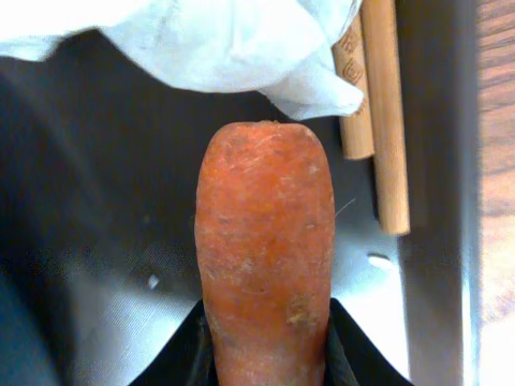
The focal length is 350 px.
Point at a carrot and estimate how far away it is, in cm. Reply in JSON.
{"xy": [265, 192], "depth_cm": 6.2}
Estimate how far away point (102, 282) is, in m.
0.100
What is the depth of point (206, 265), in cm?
6.9
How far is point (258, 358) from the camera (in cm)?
7.0
